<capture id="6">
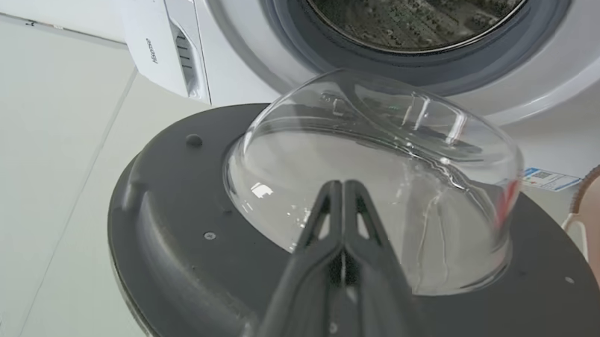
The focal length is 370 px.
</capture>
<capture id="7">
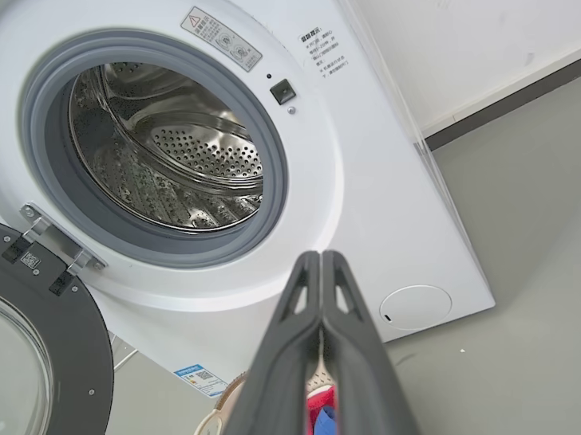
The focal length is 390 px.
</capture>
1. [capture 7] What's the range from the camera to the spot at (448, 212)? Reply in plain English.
Around 503 mm.
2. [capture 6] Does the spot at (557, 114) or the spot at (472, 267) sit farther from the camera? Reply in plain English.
The spot at (557, 114), by depth.
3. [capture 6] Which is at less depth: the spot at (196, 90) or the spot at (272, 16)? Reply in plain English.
The spot at (272, 16) is closer.
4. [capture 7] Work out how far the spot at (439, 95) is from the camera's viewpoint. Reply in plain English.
The camera is 1003 mm from the spot at (439, 95).
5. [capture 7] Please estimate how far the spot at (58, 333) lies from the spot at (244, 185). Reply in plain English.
Roughly 512 mm.
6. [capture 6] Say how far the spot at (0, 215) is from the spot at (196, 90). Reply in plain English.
Around 1026 mm, point to point.
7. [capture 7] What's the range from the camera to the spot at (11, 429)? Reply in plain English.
Roughly 492 mm from the viewpoint.
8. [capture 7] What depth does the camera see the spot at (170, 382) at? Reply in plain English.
I'd say 1034 mm.
